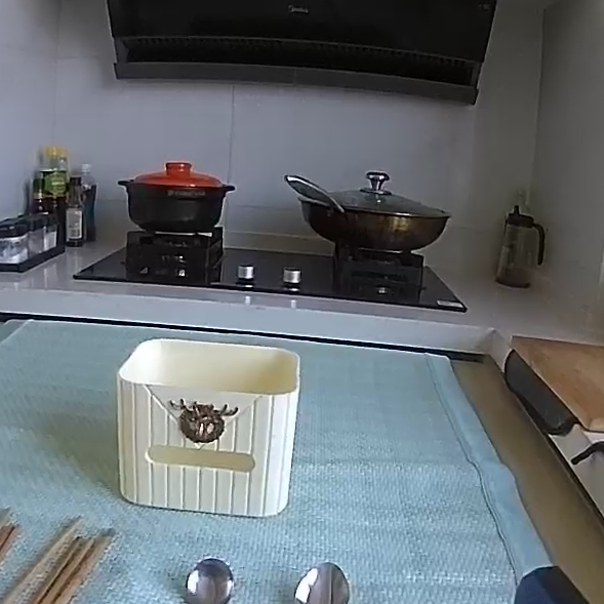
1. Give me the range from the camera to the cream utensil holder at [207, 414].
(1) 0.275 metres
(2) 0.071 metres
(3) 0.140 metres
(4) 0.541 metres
(4) 0.541 metres
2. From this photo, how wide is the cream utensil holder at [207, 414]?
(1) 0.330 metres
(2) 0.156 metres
(2) 0.156 metres
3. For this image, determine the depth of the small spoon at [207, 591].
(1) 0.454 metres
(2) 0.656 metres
(1) 0.454 metres
